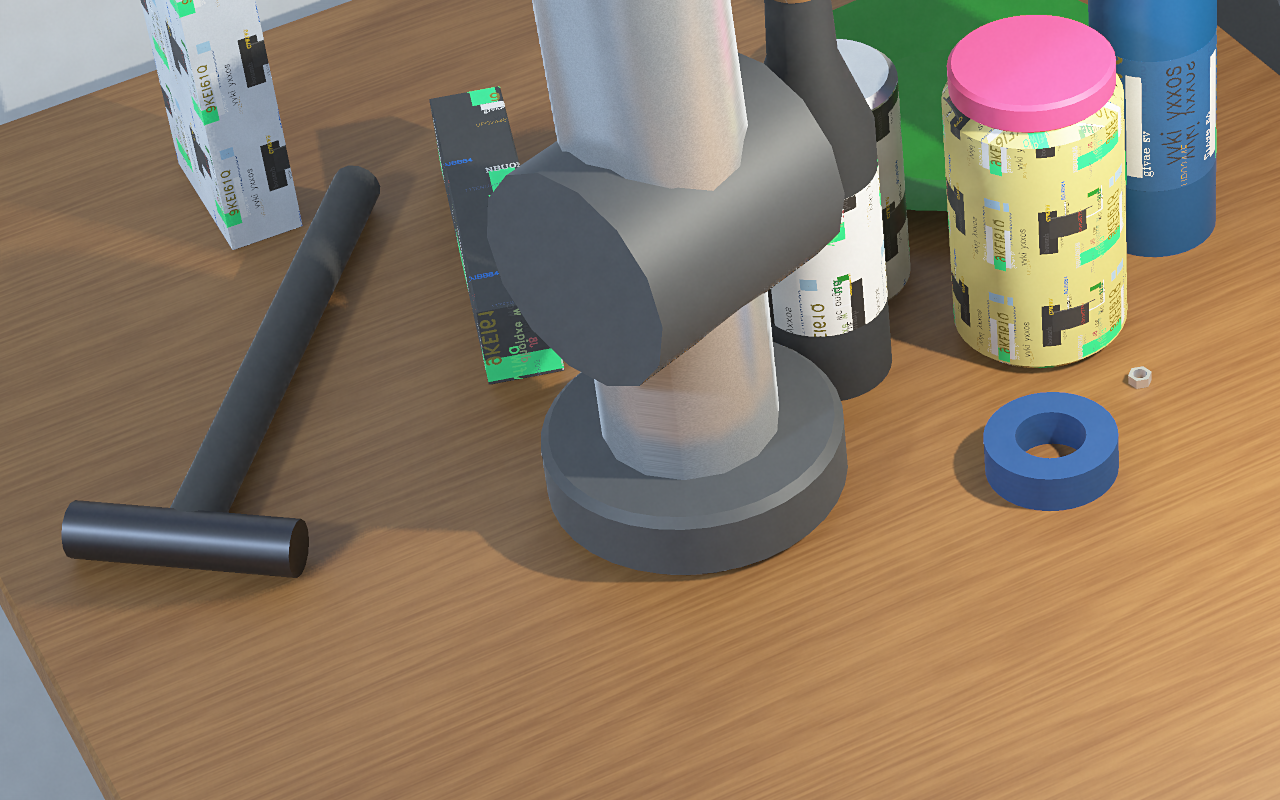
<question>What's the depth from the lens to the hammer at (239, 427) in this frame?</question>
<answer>Looking through the camera, the hammer at (239, 427) is about 160 cm away.</answer>
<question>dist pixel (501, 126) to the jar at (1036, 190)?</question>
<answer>The distance separating pixel (501, 126) and the jar at (1036, 190) is roughly 32 cm.</answer>
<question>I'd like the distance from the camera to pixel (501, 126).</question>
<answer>In camera coordinates, pixel (501, 126) has a depth of 173 cm.</answer>
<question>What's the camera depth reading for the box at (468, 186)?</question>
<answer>From where the picture was taken, the box at (468, 186) is about 169 cm away.</answer>
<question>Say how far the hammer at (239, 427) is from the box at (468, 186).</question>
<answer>From the hammer at (239, 427) to the box at (468, 186) it is 18 cm.</answer>
